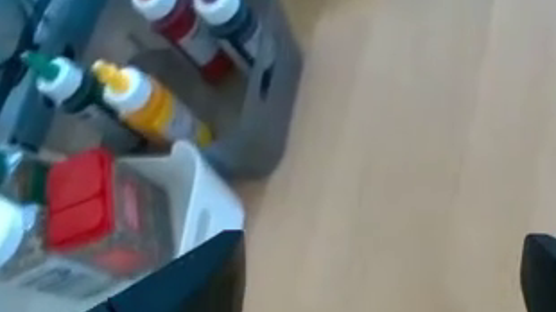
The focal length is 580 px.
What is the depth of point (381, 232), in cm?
39.5
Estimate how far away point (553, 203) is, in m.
0.365
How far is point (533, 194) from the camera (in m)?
0.371
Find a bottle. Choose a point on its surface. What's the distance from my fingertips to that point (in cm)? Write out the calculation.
Where the fingertips would meet: at (381, 258), depth ≈ 11.0 cm
Bottle: at (149, 108), depth ≈ 39.7 cm
Ahead = object depth − fingertip depth = 39.7 − 11.0 = 28.7 cm
Right of the fingertips ≈ -13.2 cm
Down from the fingertips ≈ -5.2 cm
Straight-line distance = √(ahead² + right² + down²) = √(28.7² + (-13.2)² + (-5.2)²) = 32.0 cm
